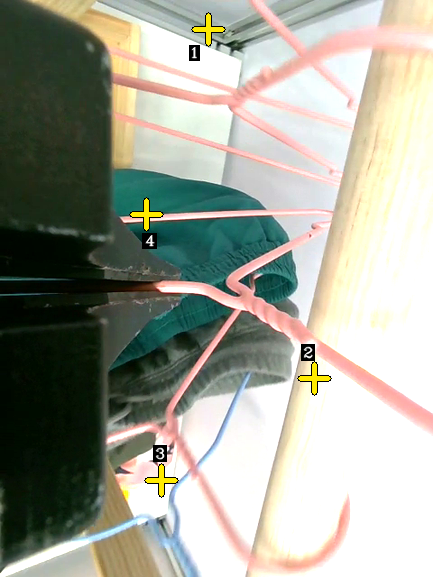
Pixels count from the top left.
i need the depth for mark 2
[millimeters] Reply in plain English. The camera sees mark 2 at a depth of 110 mm.
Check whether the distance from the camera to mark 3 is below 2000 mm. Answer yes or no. yes
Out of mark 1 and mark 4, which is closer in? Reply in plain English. Looking at mark 1 and mark 4, the camera sits closer to mark 4.
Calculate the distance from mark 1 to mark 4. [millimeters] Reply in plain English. The straight-line distance between mark 1 and mark 4 is 406 mm.
